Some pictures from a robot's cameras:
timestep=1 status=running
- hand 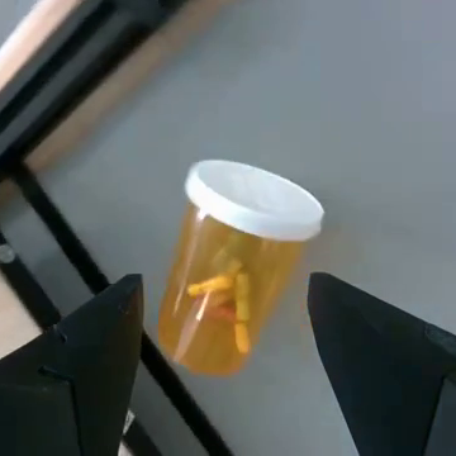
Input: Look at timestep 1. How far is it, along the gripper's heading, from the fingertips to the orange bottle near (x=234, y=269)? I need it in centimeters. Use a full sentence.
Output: Only counting the approach direction, the orange bottle near (x=234, y=269) is forward of the fingertip plane by 1.6 cm.
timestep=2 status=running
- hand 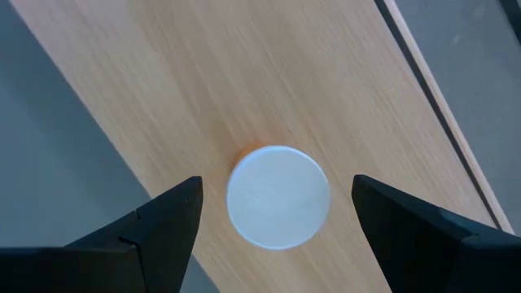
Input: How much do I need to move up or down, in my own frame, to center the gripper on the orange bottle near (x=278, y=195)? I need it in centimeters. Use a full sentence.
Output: In the gripper's own frame, the orange bottle near (x=278, y=195)'s up/down displacement from the approach line is 0.3 cm down.
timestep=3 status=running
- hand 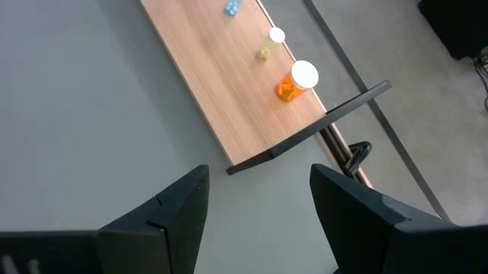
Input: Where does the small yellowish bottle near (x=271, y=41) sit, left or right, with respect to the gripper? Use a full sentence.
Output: Measured against the claw, the small yellowish bottle near (x=271, y=41) lies right.
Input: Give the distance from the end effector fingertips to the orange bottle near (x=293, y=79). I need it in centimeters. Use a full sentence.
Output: The orange bottle near (x=293, y=79) lies roughly 28.0 cm from the fingertips.
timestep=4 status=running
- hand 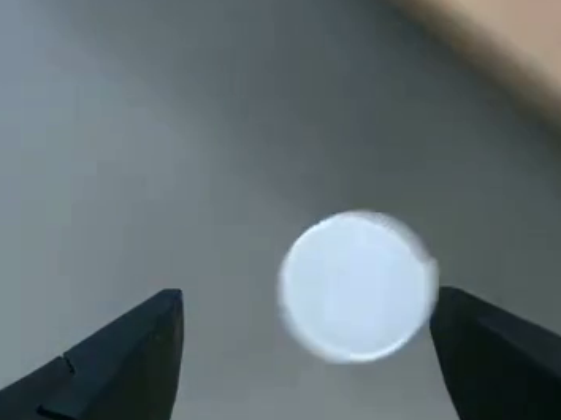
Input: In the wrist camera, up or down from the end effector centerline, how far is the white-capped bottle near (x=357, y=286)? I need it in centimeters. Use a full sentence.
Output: Looking through the wrist camera, the vertical separation between the gripper's forward line and the white-capped bottle near (x=357, y=286) is 1.5 cm up.
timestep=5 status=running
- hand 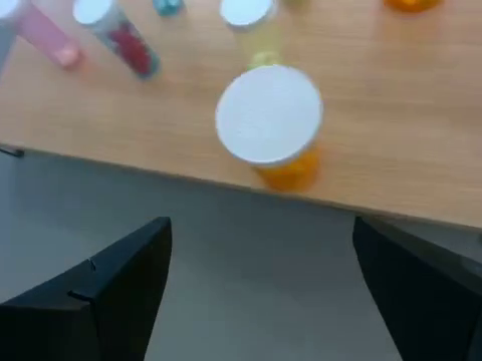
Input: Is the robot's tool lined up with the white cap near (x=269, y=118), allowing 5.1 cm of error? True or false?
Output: true
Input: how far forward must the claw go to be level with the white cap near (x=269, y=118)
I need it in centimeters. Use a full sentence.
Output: The approach depth from the fingertips to the white cap near (x=269, y=118) is about 3.7 cm.
